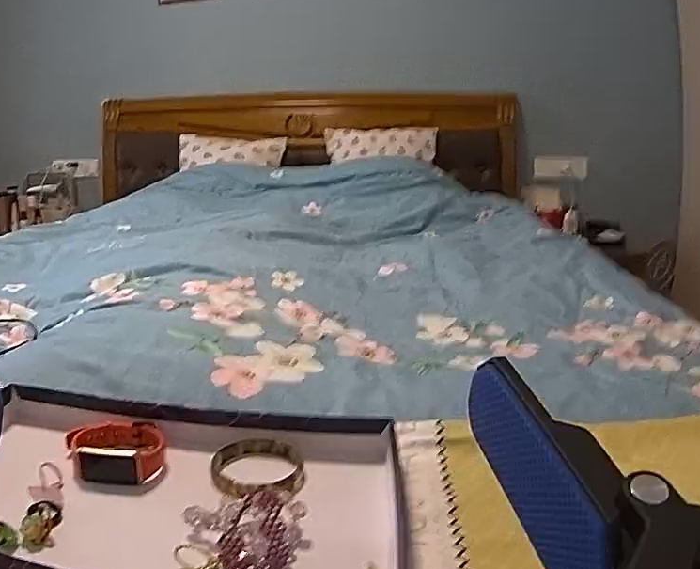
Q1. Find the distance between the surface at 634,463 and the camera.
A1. I'd say 0.375 m.

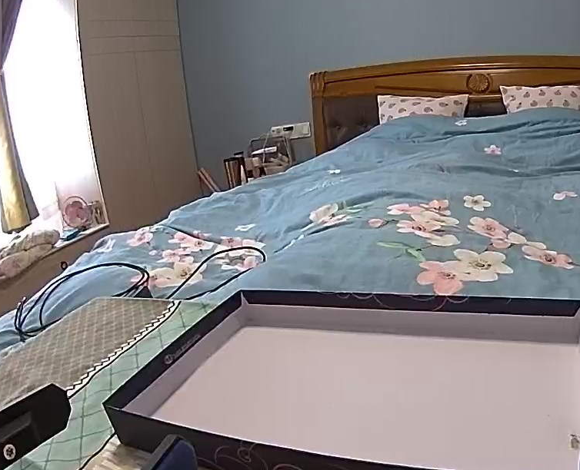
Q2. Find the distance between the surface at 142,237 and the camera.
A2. I'd say 1.209 m.

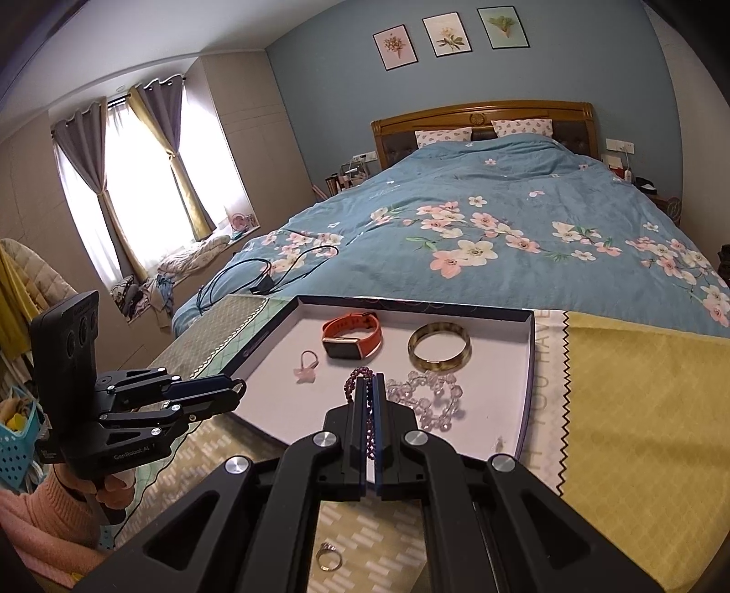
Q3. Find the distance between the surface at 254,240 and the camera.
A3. I'd say 1.147 m.

